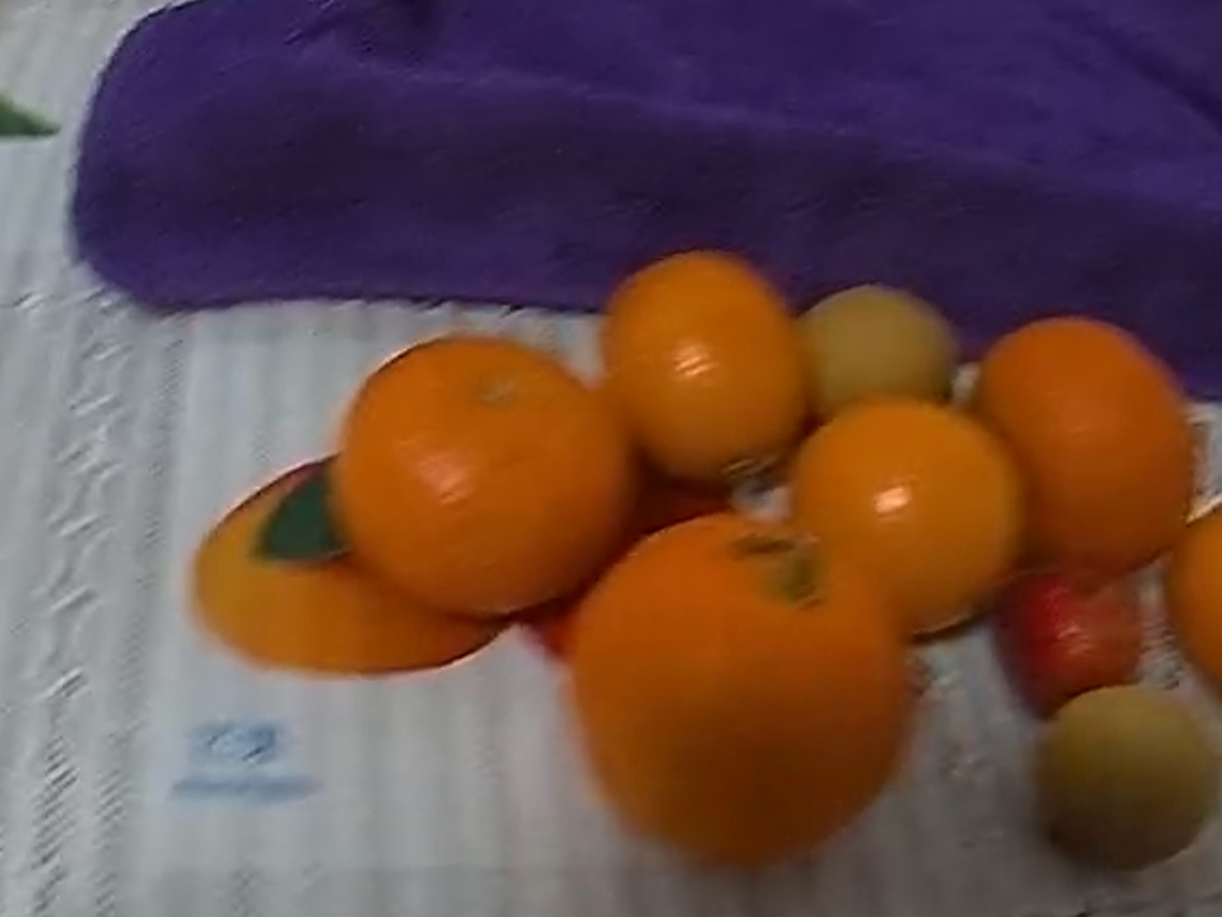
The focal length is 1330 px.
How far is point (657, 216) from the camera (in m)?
0.211
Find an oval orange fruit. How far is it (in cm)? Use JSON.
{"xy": [741, 685], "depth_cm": 14.4}
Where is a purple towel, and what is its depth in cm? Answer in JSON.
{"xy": [562, 26], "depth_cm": 28.1}
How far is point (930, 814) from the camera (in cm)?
17.3
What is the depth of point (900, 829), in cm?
17.0
